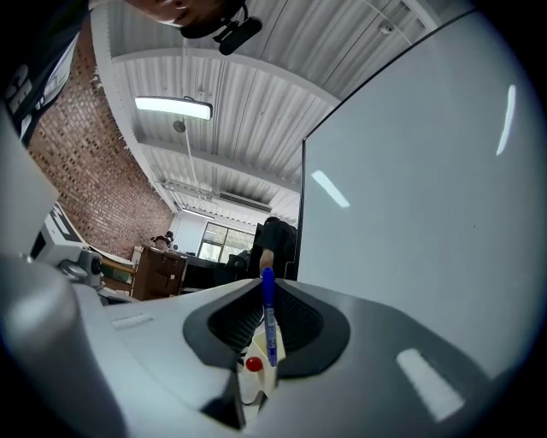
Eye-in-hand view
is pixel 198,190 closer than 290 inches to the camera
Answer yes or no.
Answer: Yes.
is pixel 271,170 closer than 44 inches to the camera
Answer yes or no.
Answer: No.
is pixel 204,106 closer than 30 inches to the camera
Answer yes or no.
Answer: No.
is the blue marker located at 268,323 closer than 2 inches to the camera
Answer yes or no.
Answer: No.
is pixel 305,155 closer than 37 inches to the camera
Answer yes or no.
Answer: Yes.
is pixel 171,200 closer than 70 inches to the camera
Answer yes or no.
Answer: No.
